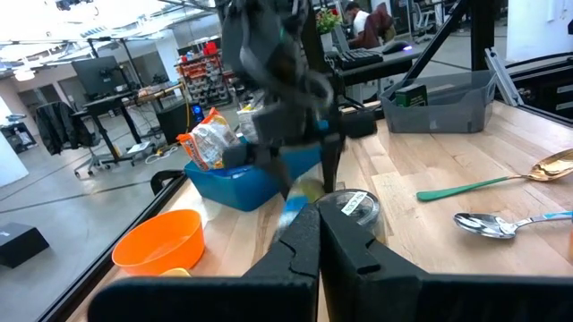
(1) Identify whichever of the spot at pixel <269, 237> and the spot at pixel <74, 158> lies farther from the camera.
(A) the spot at pixel <269, 237> (B) the spot at pixel <74, 158>
Solution: B
(2) Which is at less depth: the spot at pixel <115, 205> or the spot at pixel <4, 212>?
(A) the spot at pixel <4, 212> (B) the spot at pixel <115, 205>
Solution: B
(3) Which lies at a shorter distance from the camera: the spot at pixel <526, 14> or the spot at pixel <123, 80>?
(A) the spot at pixel <526, 14> (B) the spot at pixel <123, 80>
Solution: A
